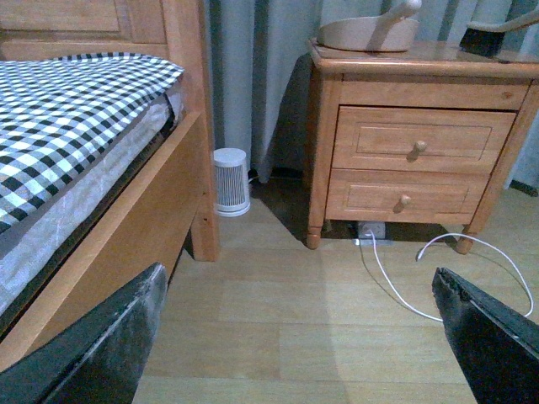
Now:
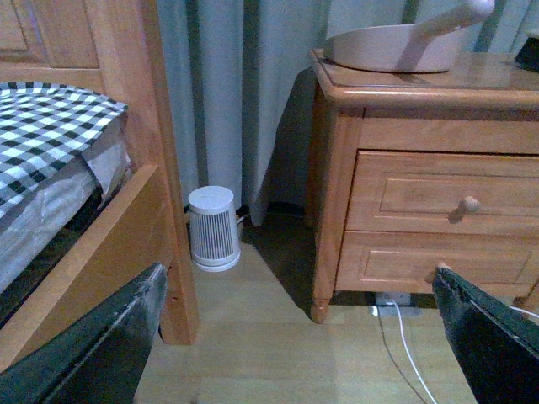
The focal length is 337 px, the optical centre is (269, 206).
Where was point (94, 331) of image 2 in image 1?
on the gripper
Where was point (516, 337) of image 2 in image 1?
on the gripper
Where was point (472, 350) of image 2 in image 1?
on the gripper
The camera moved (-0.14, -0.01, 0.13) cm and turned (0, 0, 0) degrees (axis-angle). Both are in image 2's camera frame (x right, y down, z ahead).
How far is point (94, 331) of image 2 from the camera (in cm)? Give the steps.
In image 1: it moves with the camera, so can't triangulate
Estimated depth ≈ 7.2 cm
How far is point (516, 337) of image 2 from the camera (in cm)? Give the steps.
In image 1: it moves with the camera, so can't triangulate
Estimated depth ≈ 7.3 cm
